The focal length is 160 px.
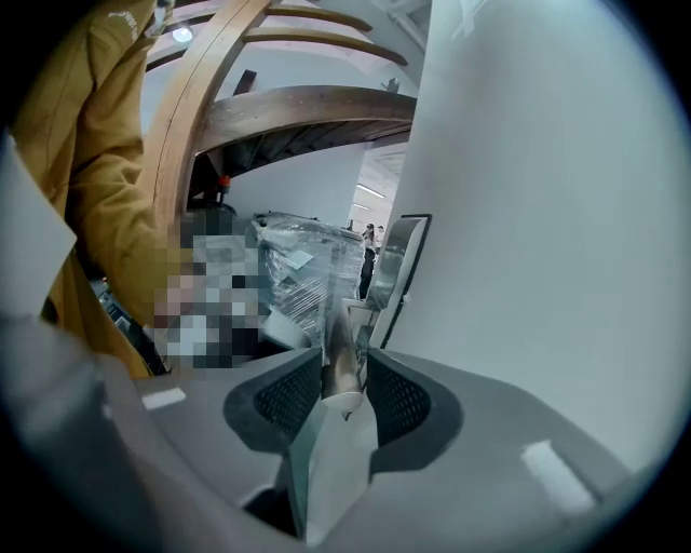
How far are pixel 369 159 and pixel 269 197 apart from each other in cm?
176.5

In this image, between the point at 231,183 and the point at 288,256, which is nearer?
the point at 288,256

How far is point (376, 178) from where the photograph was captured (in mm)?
3176

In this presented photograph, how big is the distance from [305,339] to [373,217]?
14.299 feet

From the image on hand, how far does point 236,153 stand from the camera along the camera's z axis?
0.826 meters

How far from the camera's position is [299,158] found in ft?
5.163

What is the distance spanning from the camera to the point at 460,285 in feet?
0.285

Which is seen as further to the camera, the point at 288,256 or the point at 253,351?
the point at 288,256

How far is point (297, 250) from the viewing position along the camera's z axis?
0.779 metres

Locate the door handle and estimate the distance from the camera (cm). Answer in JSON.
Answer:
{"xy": [340, 325], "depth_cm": 14.4}

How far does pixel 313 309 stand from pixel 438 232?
90.4 cm

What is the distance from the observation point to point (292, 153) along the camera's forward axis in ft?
4.699

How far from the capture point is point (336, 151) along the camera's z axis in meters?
1.774

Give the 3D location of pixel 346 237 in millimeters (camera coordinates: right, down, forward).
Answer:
(0, -215, 932)

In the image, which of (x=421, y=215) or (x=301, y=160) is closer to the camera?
(x=421, y=215)

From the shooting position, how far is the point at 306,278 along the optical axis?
84.5 centimetres

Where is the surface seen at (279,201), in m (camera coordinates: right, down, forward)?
(-0.749, -0.815, 1.668)

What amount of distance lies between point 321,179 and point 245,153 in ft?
3.640
